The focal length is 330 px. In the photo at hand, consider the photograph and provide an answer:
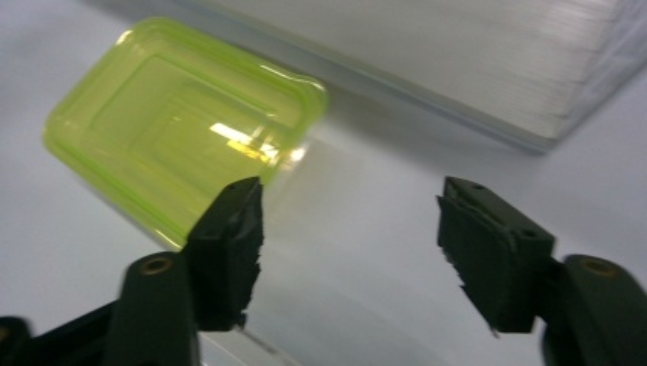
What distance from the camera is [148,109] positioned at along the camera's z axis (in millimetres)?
232

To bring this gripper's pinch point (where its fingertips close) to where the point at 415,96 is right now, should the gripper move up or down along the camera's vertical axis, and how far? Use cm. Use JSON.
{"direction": "up", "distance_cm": 6.6}

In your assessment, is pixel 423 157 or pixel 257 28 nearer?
pixel 423 157

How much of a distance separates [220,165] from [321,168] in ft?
0.229

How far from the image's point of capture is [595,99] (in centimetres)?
20.1

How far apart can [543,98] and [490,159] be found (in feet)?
0.151

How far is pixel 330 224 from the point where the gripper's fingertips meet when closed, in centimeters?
9.2

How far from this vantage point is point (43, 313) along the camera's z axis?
21.3 centimetres

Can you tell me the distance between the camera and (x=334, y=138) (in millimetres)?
223

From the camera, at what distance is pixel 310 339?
7.17 inches

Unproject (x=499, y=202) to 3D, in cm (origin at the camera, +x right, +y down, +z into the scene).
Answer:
(4.6, 0.5, 8.5)

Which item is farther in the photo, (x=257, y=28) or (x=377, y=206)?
(x=257, y=28)

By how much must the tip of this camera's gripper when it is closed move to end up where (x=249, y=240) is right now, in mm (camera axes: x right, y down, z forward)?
(-28, 6, -28)

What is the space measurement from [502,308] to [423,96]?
16.7 cm

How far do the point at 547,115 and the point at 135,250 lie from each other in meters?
0.269

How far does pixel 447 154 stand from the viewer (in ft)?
0.675

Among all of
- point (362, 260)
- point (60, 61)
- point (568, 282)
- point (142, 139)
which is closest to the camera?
point (568, 282)

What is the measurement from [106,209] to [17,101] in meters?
0.148

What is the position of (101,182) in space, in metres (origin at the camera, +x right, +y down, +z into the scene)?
(-0.124, -0.001, 0.185)

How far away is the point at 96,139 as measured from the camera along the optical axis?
0.681ft

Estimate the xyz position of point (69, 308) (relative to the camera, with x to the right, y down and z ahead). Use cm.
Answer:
(-16.2, 8.0, 21.1)

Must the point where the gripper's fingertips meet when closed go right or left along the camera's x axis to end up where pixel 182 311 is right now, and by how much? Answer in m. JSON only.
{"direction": "left", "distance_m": 0.033}

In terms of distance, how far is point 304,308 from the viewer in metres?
0.189

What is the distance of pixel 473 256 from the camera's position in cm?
8.4

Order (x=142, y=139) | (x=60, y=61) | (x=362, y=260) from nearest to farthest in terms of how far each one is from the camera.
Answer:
(x=362, y=260) < (x=142, y=139) < (x=60, y=61)

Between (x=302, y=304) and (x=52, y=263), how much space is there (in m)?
0.177

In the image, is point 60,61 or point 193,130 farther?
point 60,61
